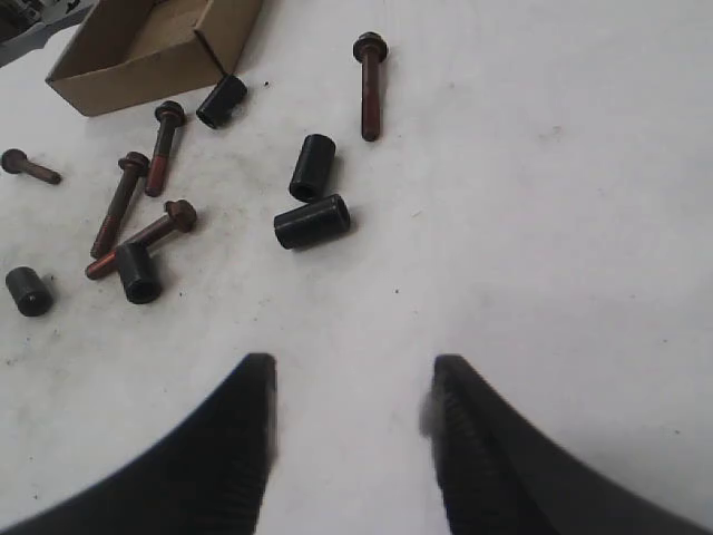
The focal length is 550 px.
- how far the surface at (x=502, y=388) from the surface at (x=408, y=124)
Give it in cm. Return JSON.
- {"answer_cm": 15}
- Given the surface at (x=502, y=388) and the surface at (x=524, y=71), return the one closer to the camera. Return JSON.
- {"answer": "surface at (x=502, y=388)"}
- Depth comparison between the surface at (x=509, y=372) and the surface at (x=408, y=124): which is farther? Return JSON.
- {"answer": "surface at (x=408, y=124)"}
- Can you tell how far the surface at (x=537, y=309) is from the camera (cm)? Return JSON.
- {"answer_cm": 20}
- i need the depth for the surface at (x=58, y=421)
Give it in cm. Return JSON.
- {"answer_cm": 26}
- Range to the surface at (x=128, y=404) (cm)? Return JSON.
- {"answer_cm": 25}
- what's the real distance the surface at (x=58, y=421) to the surface at (x=509, y=372)
Give it in cm. Return JSON.
- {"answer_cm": 21}
